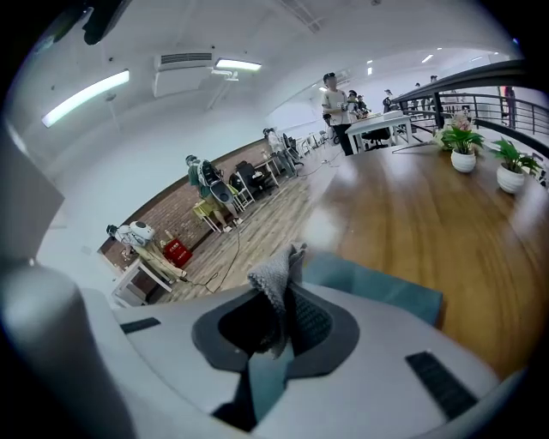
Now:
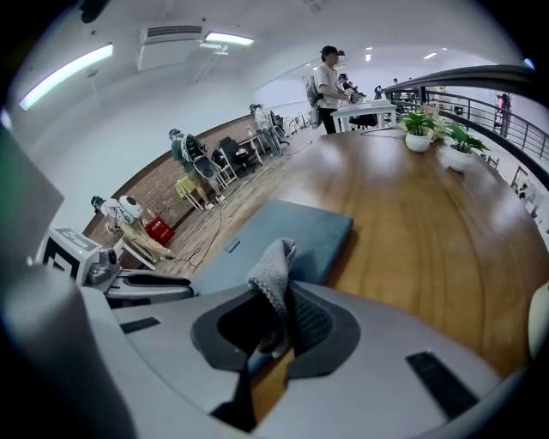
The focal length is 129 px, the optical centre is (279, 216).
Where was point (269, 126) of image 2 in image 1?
[283, 148]
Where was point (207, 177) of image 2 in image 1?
[223, 201]
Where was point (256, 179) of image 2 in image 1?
[274, 201]
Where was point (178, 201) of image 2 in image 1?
[196, 223]
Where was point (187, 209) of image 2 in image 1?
[205, 231]
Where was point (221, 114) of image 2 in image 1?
[237, 139]
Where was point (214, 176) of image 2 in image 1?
[230, 200]
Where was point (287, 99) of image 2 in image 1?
[298, 120]
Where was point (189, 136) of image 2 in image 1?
[205, 162]
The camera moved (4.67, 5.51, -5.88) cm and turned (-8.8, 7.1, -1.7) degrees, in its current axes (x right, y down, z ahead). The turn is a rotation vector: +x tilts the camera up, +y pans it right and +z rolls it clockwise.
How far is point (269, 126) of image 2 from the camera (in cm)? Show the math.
In image 1: (283, 148)
Lens distortion: too large to triangulate
Depth by eye ~ 289.4 cm
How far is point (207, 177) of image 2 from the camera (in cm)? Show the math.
In image 1: (223, 201)
Lens distortion: too large to triangulate
Depth by eye ~ 202.9 cm
